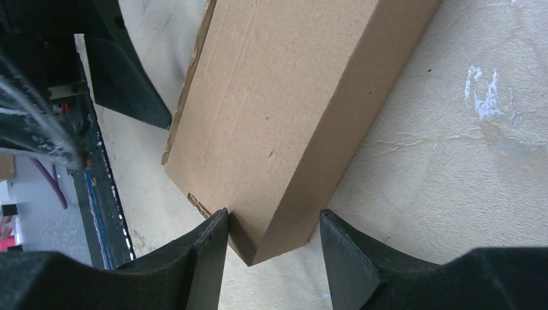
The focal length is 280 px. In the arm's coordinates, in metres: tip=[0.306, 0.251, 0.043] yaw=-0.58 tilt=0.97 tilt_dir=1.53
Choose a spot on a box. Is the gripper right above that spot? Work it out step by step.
Box: pixel (297, 64)
Spot straight below the gripper: (275, 208)
Offset right in the picture ~ 0.023 m
Offset up in the picture ~ 0.067 m
Picture right, in the arm's axes = (cos(yaw), sin(yaw)) = (cos(-0.58), sin(-0.58)) = (0.836, -0.548)
Picture up, in the arm's axes = (-sin(yaw), cos(yaw)) = (0.548, 0.836)
Move = offset right * picture right + offset up * picture up = 0.023 * (0.836, -0.548) + 0.067 * (0.548, 0.836) = (0.056, 0.043) m
Target = tip + move = (0.306, 0.251) + (0.056, 0.043) = (0.362, 0.294) m
Length of the move = sqrt(0.056**2 + 0.043**2) = 0.071 m
Lined up (within 0.02 m)? 0.071 >= 0.02, so no
